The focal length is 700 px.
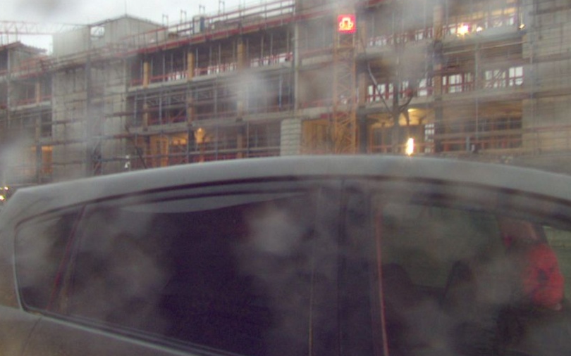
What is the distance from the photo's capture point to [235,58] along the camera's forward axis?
212ft

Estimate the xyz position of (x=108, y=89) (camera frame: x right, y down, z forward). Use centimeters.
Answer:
(-1703, -831, 6572)

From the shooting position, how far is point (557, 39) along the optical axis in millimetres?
44376

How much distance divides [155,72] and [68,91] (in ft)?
31.1

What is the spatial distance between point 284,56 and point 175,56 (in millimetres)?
10233

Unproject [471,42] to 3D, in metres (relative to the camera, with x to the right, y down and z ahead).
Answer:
(11.52, -8.35, 47.13)

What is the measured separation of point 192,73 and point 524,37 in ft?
87.8

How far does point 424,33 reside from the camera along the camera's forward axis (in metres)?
10.6

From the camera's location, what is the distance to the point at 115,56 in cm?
6381

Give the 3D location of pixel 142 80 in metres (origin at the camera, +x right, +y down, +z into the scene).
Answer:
(-13.81, -9.11, 66.45)

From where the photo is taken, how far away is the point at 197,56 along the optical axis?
63.5m

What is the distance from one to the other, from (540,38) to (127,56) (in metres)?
35.0

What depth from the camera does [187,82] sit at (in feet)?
198

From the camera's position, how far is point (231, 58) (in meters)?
63.9

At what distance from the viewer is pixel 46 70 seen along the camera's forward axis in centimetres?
7115

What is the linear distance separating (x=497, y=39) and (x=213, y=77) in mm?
22509

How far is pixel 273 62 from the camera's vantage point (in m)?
55.7
